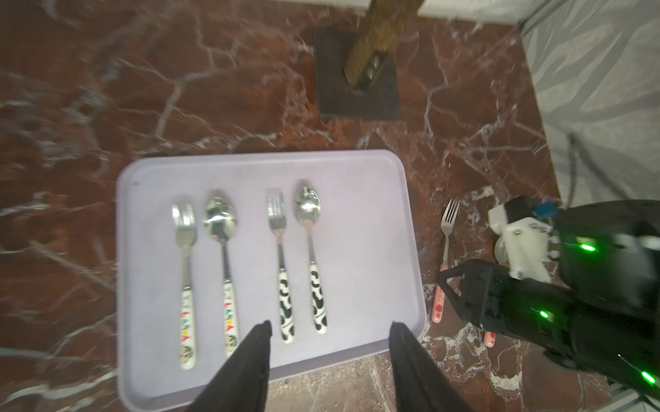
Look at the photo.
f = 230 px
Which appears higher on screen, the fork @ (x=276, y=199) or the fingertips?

the fork @ (x=276, y=199)

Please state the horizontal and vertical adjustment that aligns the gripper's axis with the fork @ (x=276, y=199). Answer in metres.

left: 0.073 m, then down: 0.051 m

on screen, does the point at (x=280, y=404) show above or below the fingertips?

below

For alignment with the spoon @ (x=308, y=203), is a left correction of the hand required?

yes

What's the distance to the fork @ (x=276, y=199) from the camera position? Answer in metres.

0.320 m

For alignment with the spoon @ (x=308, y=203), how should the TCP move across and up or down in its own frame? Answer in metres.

left: 0.029 m, then down: 0.057 m

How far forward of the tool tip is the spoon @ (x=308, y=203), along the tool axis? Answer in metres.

0.227 m

